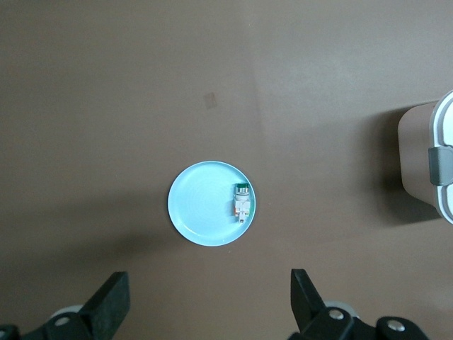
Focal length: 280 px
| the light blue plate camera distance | 591 mm |
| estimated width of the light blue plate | 187 mm |
